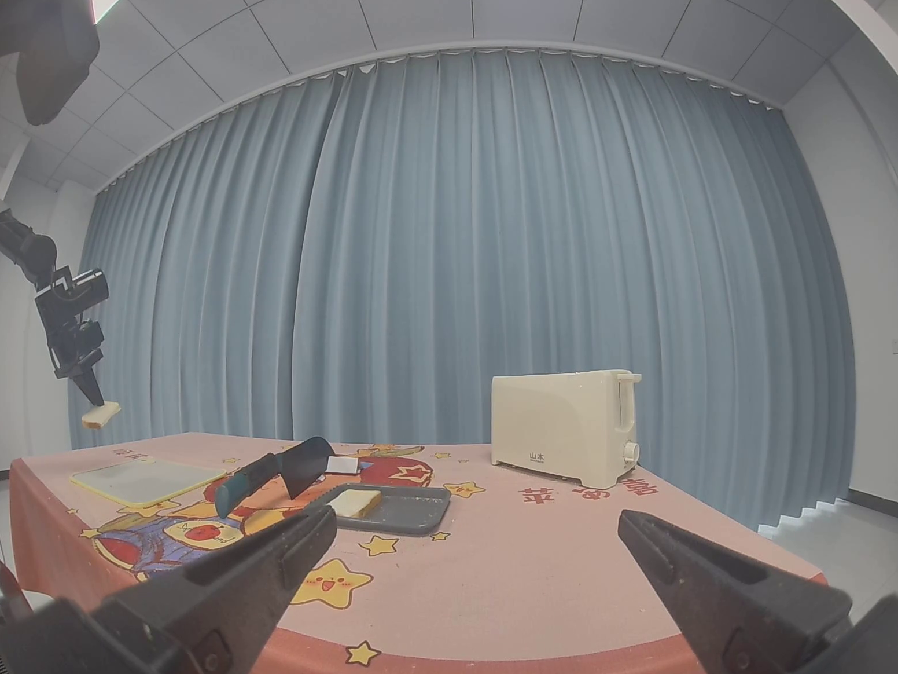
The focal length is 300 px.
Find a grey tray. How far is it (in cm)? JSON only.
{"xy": [405, 512], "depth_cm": 31.9}
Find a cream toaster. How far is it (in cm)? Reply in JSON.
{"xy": [563, 425], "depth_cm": 41.3}
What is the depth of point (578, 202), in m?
1.25
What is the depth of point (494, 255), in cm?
124.3
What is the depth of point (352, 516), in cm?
28.7
